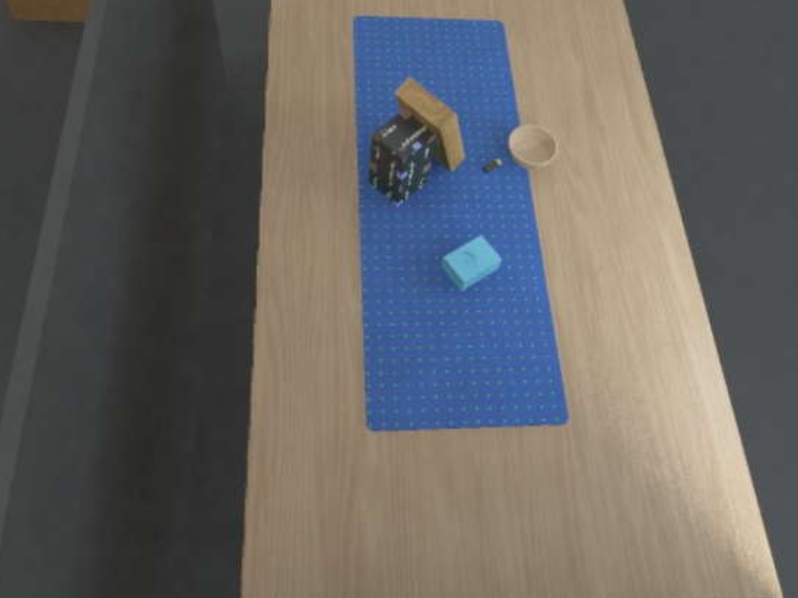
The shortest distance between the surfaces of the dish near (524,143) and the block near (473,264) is 5.6 inches.
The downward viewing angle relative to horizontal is 63 deg.
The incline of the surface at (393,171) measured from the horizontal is 90 deg.
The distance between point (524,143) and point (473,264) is 9.3 inches.
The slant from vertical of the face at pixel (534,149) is 88 deg.
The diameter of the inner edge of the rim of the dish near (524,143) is 2.6 inches.
